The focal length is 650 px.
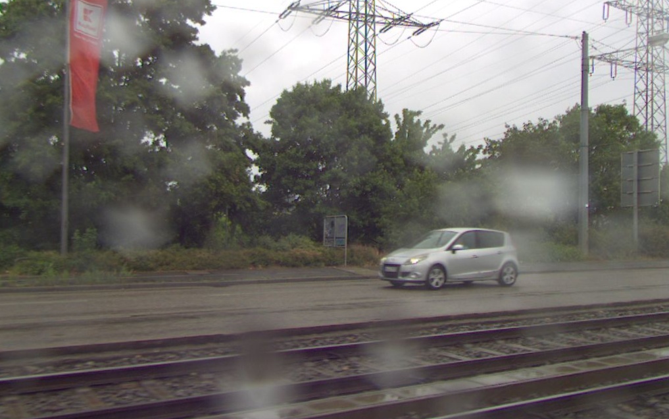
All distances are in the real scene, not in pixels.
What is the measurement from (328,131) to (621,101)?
29115 mm

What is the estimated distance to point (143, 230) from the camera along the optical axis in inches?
1061

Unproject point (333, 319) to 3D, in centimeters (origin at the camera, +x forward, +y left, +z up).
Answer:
(1042, 3, -170)

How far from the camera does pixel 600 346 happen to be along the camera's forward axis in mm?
8891

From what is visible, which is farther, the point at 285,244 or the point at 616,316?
the point at 285,244

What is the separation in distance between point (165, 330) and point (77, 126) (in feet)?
54.2

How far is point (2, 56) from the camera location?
25.9 m

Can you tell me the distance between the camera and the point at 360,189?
32.4 m

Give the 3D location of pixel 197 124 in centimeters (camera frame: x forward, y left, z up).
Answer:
(2864, 617, 366)

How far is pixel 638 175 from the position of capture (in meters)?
37.8

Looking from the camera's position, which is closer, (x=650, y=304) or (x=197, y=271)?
(x=650, y=304)

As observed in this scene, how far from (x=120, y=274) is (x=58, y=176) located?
317 inches

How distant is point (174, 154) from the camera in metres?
26.6

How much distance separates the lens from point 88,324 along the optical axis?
9527 millimetres

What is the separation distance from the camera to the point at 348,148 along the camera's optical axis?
2962 centimetres

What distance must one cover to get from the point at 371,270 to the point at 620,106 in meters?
35.1

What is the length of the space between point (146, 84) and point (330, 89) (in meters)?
10.9

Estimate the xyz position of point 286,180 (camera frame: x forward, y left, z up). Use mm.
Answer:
(29702, 2255, 1276)

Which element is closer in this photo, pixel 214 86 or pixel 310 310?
pixel 310 310

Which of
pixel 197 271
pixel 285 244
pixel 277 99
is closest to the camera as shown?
pixel 197 271

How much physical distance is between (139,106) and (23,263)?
41.5 feet

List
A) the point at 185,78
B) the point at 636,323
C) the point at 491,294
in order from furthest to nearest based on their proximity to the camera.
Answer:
the point at 185,78 > the point at 491,294 > the point at 636,323

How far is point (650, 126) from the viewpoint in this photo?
167 ft
